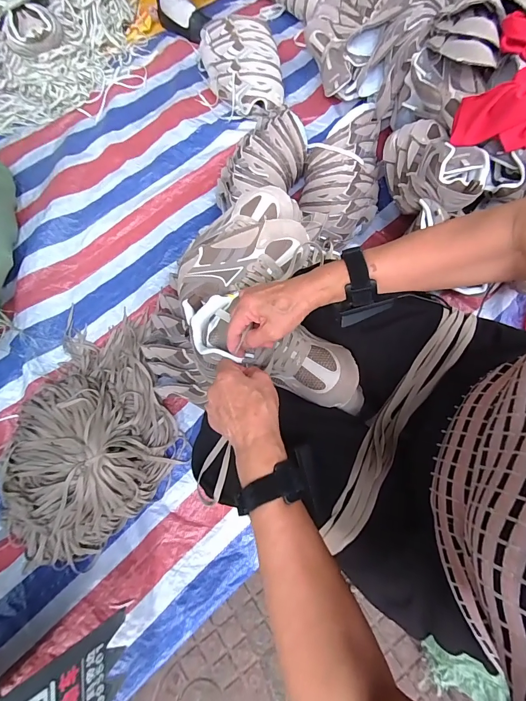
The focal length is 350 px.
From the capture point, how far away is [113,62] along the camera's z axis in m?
1.026

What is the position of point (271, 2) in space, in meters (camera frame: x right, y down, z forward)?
(0.027, -1.146, 1.024)

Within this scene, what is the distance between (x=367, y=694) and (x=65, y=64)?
1457mm

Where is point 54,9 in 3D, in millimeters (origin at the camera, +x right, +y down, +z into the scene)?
(-609, -1005, 954)

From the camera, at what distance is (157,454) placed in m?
0.780

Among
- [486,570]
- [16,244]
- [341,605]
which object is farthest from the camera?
[16,244]

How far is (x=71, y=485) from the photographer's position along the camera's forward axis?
675 millimetres

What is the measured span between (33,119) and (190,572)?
1.246 m

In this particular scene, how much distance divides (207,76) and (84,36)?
385mm

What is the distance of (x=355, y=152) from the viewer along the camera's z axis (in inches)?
30.53

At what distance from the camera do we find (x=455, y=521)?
32.8cm

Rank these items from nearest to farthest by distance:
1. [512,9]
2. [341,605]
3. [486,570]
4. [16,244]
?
[486,570] → [341,605] → [512,9] → [16,244]

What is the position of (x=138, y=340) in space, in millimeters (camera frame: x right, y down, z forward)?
(-287, -34, 851)

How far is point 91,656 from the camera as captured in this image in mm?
630

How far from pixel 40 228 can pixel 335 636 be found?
102.3 centimetres

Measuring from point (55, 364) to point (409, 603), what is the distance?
2.670ft

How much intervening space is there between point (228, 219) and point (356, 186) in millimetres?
366

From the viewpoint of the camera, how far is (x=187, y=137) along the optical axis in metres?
0.961

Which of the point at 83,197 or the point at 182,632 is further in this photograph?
the point at 83,197

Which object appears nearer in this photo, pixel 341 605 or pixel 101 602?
pixel 341 605

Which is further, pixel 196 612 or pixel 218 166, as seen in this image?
pixel 218 166

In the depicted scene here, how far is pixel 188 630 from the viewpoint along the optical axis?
70.6 centimetres

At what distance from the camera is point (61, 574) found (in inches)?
30.69
